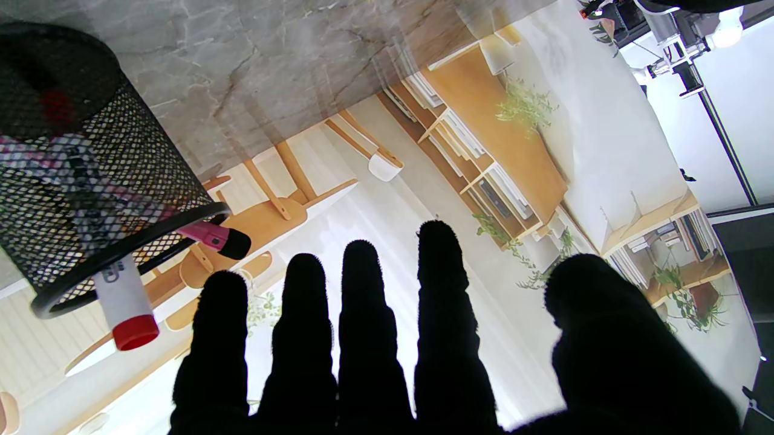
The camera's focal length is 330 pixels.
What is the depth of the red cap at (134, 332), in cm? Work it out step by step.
True span ≈ 1.0 cm
Endpoints: (128, 319), (141, 345)
Apparent span = √((141 - 128)² + (345 - 319)²) = 29 px
Distance from the camera = focal length · true span / apparent span = 330 · 1.0 / 29 = 11.4 cm
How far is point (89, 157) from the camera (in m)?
0.139
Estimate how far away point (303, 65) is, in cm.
30.4
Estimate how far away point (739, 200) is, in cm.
204.2
